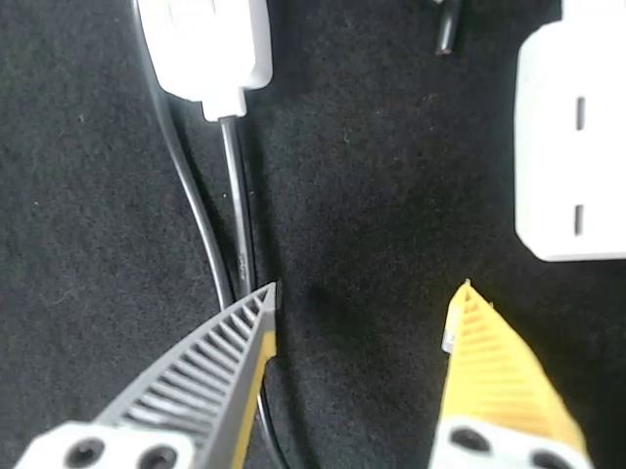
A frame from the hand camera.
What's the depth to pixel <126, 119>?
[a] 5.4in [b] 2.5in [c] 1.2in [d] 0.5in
[a] 5.4in

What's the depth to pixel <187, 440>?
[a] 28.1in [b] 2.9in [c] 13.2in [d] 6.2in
[b] 2.9in

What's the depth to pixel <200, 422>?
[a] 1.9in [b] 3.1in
[b] 3.1in

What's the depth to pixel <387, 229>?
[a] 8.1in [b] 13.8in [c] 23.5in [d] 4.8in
[d] 4.8in

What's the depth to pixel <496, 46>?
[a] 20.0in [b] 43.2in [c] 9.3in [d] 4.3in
[d] 4.3in

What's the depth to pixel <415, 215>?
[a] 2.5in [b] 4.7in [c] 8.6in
[b] 4.7in

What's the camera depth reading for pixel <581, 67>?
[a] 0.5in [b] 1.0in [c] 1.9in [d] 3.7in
[d] 3.7in

